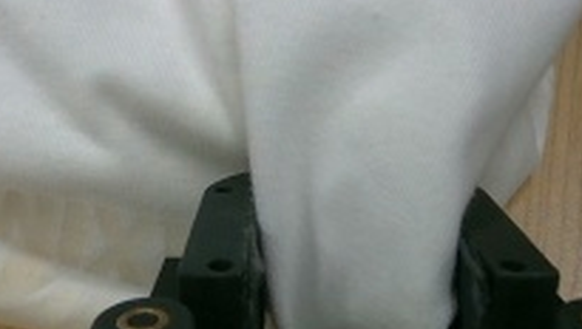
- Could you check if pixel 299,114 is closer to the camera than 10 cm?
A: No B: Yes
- B: Yes
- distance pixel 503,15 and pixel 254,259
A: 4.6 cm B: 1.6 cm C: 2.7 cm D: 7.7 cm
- A: 4.6 cm
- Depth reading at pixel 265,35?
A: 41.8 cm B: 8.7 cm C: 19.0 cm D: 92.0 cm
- B: 8.7 cm
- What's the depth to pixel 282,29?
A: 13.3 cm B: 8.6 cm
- B: 8.6 cm
